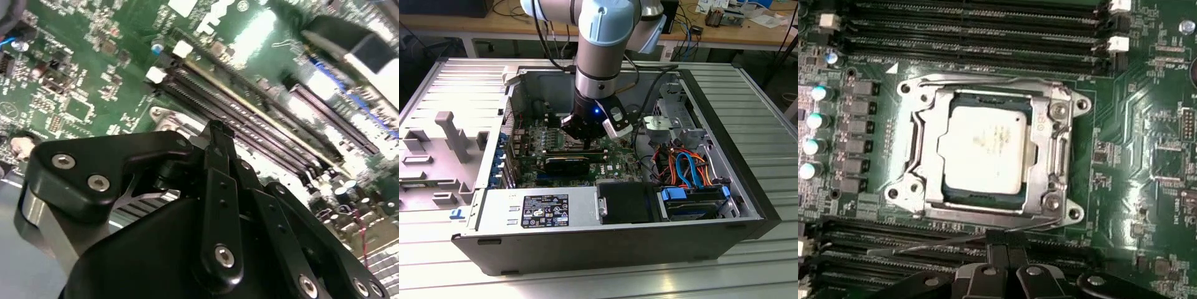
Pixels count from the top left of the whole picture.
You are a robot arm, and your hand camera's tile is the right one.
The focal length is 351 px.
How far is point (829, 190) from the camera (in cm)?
18.7
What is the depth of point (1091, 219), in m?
0.177
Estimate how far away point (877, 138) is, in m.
0.189
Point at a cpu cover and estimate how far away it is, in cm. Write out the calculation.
Position in the image: (928, 146)
Edge pixels: (982, 225), (992, 77)
Size in the image = √((992 - 982)² + (225 - 77)²) = 148 px
Actual size ≈ 7.6 cm
Depth = focal length × actual size / size in the image = 351 × 7.6 / 148 = 18.0 cm
